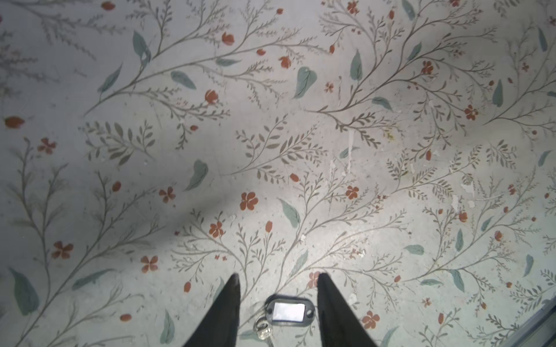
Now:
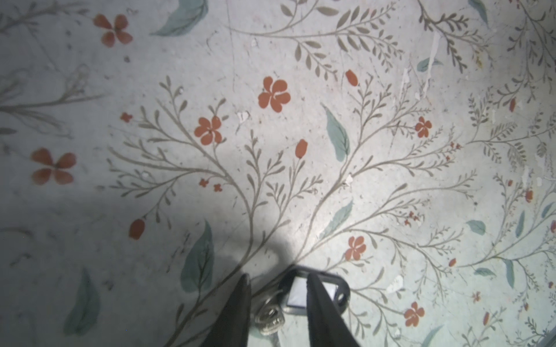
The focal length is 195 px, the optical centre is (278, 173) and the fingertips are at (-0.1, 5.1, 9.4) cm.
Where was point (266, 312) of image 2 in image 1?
[260, 325]
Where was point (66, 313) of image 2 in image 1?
[160, 333]
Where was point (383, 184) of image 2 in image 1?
[328, 235]
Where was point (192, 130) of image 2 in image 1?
[208, 231]
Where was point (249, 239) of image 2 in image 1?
[245, 283]
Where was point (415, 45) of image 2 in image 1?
[335, 143]
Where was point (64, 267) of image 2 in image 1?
[157, 310]
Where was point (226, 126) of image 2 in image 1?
[224, 225]
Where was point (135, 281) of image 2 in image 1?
[189, 314]
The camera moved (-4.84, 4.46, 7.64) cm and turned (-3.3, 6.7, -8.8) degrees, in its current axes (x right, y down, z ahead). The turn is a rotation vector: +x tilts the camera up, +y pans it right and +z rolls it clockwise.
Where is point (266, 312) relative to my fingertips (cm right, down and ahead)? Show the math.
Match in image 1: (260, 325)
Lens distortion: small
Corrected for the turn = (260, 325) rotated by (3.3, -6.7, 8.8) degrees = (216, 305)
Parallax in x = 216 - 266 = -50 px
Pixels from centre = 216 - 278 = -62 px
Depth = (focal length * move right - pixels from centre * move ahead) / parallax = (195 * (-4.84) - (-62) * 7.64) / (-50) = (-943.8 - (-473.68)) / (-50) = -470.12 / (-50) = 9.4 cm
Right of the camera ≈ -0.6 cm
Down from the camera ≈ 6.2 cm
Offset = (right, down, depth) - fingertips = (-0.6, 6.2, 9.4) - (-0.1, 5.1, 9.4) = (-0.5, 1.1, 0.0) cm
Is that point where the fingertips would close? maybe
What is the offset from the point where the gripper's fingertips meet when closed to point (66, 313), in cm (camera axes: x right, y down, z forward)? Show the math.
Match in image 1: (160, 333)
Lens distortion: small, but non-square pixels can throw off triangulation
Depth ≈ 7.8 cm
Right of the camera ≈ -8.5 cm
Down from the camera ≈ 5.2 cm
Offset = (right, down, depth) - fingertips = (-8.5, 5.2, 7.8) - (-0.1, 5.1, 9.4) = (-8.4, 0.1, -1.6) cm
Is that point where the fingertips would close? no
